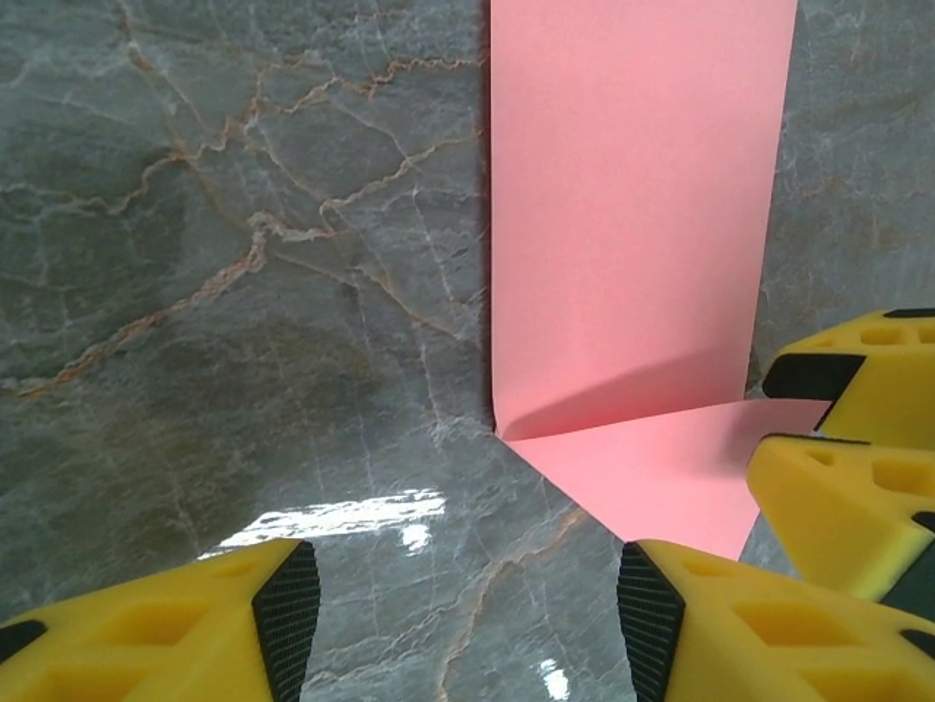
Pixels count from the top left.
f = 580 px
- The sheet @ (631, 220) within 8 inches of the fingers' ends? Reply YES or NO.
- YES.
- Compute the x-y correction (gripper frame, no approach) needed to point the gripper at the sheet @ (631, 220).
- 1.6 inches right and 1.6 inches up.
